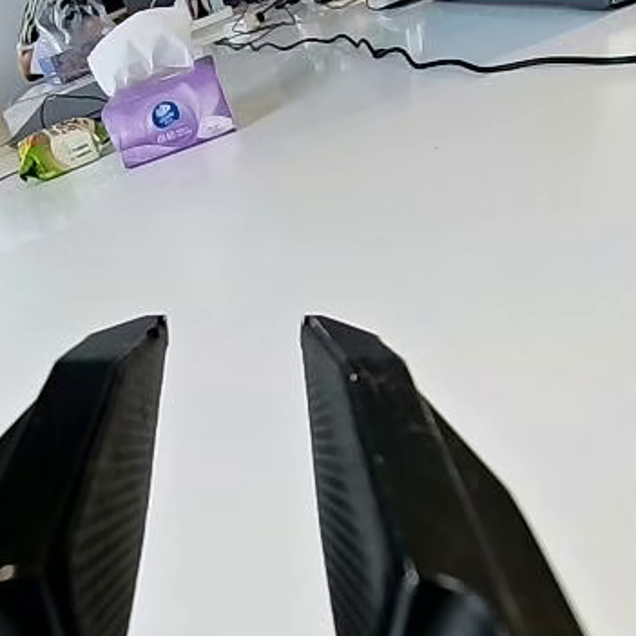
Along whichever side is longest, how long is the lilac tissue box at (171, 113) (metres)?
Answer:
0.131
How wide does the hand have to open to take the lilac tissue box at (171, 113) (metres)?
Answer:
0.079
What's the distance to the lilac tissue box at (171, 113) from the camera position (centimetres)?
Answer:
57.4
